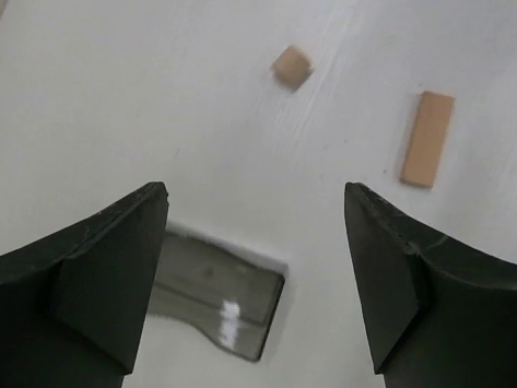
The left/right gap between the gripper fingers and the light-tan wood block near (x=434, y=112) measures 165 millimeters to the right.
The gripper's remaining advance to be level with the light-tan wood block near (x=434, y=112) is 200 millimeters.
